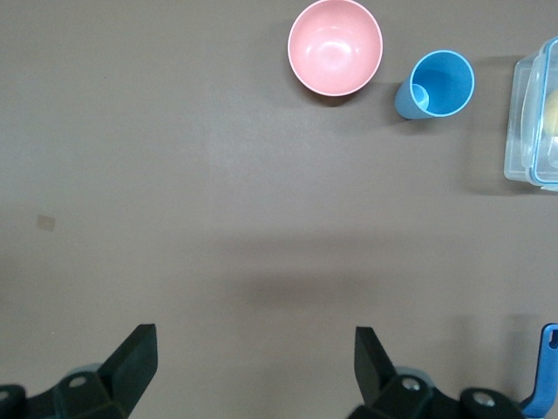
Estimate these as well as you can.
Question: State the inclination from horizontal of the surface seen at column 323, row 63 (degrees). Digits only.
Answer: 6

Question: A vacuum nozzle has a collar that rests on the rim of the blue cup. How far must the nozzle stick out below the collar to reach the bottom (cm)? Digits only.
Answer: 10.2

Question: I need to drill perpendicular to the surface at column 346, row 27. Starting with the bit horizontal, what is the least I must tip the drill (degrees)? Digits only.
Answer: 48

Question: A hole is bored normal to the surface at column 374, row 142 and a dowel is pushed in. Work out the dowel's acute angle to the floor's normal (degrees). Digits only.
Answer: 0

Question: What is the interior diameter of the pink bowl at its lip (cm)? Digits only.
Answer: 12.9

